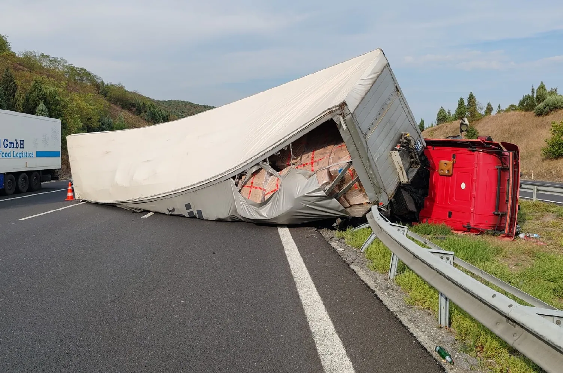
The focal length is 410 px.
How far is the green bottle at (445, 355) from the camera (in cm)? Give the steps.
Edges: (436, 346), (453, 363)
True span ≈ 17.1 cm
Span in the image = √((453 - 436)² + (363 - 346)²) = 24 px
Distance from the camera = focal length · true span / span in the image = 410 · 17.1 / 24 = 292.1 cm
